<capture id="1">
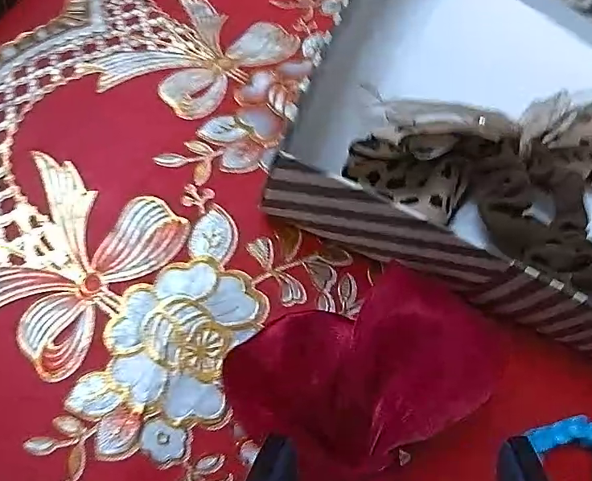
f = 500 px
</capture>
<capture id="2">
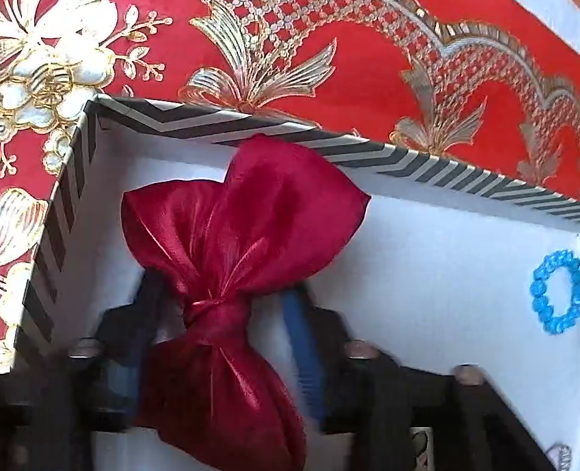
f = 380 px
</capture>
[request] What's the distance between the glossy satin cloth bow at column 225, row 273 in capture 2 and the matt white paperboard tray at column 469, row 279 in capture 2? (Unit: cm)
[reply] Estimated: 12.9 cm.
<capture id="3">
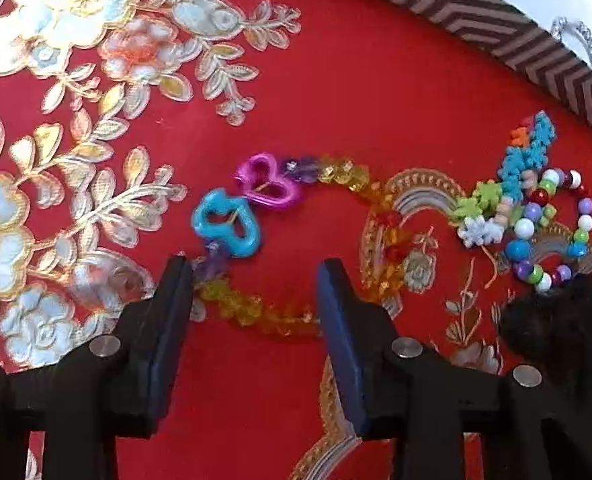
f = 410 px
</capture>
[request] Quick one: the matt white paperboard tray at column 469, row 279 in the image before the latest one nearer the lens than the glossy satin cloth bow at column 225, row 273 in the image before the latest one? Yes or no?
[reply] No
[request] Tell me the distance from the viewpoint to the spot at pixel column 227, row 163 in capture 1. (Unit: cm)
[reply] Looks like 17.8 cm.
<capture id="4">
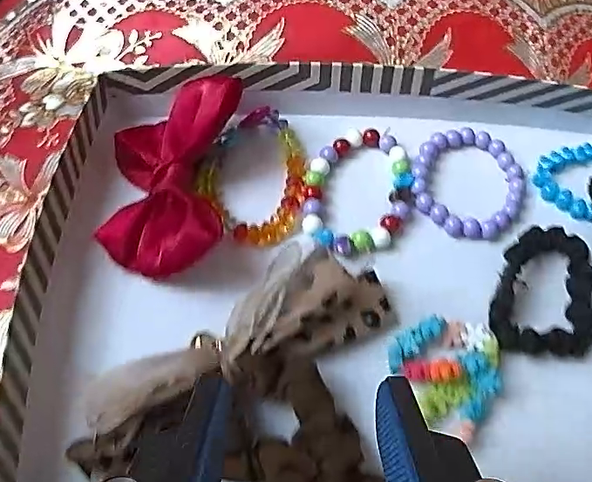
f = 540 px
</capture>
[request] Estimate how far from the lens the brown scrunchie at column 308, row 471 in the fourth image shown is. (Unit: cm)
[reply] Roughly 17.5 cm.
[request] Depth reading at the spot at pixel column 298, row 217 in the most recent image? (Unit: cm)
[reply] Depth: 25.8 cm.
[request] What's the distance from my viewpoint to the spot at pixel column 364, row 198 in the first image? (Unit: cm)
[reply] 13.9 cm.
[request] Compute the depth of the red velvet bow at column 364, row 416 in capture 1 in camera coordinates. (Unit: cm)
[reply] Somewhere near 12.8 cm.
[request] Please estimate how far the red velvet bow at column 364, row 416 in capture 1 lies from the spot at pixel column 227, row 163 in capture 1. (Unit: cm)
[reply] Around 10.0 cm, point to point.
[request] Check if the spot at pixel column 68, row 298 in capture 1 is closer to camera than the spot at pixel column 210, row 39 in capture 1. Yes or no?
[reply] Yes
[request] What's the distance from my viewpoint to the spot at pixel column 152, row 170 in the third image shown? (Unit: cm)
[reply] The camera is 12.9 cm from the spot at pixel column 152, row 170 in the third image shown.
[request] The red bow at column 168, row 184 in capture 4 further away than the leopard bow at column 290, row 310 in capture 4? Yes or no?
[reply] Yes
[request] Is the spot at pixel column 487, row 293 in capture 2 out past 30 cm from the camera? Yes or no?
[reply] No
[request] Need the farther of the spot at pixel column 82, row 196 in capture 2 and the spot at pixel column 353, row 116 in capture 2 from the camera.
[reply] The spot at pixel column 353, row 116 in capture 2 is the farther one.
